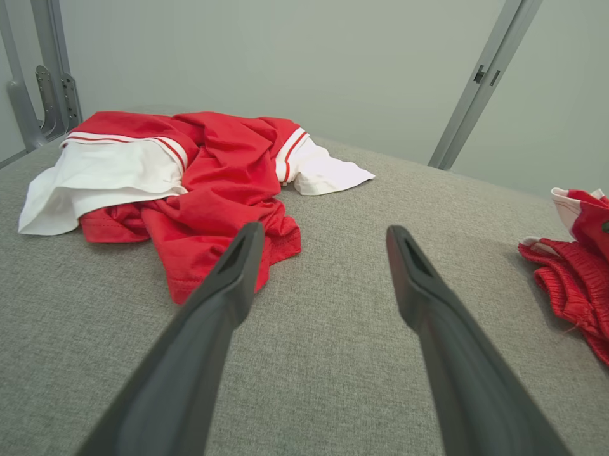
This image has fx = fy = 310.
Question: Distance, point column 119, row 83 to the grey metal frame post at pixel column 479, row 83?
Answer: 84.0 cm

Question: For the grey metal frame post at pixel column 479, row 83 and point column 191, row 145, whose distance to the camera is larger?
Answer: The grey metal frame post at pixel column 479, row 83

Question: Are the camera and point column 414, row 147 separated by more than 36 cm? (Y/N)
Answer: Y

